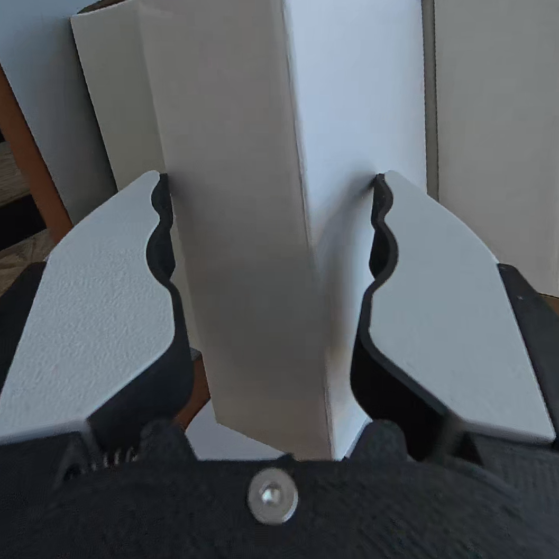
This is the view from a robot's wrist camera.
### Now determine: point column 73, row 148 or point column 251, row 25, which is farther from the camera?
point column 73, row 148

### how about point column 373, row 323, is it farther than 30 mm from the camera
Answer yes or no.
yes

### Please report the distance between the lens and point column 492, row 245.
201 mm

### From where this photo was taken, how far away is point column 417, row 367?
73 mm

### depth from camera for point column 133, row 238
95 mm

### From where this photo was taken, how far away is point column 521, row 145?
170 mm

